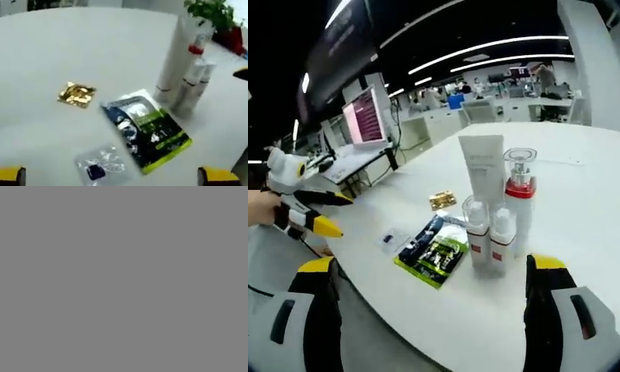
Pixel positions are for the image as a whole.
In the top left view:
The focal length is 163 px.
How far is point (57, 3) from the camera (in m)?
2.636
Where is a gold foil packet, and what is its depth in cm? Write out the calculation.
Location: (76, 94)
Edge pixels: (61, 91), (92, 98)
Apparent size = √((92 - 61)² + (98 - 91)²) = 32 px
Real size ≈ 6.6 cm
Distance from the camera = focal length · real size / apparent size = 163 · 6.6 / 32 = 33.6 cm
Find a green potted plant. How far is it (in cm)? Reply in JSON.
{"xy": [213, 11], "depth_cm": 76.5}
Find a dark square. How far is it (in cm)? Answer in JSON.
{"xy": [100, 167], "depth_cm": 21.9}
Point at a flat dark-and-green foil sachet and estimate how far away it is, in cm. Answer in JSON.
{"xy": [146, 130], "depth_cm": 27.8}
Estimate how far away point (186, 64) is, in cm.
30.0
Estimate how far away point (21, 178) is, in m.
0.081
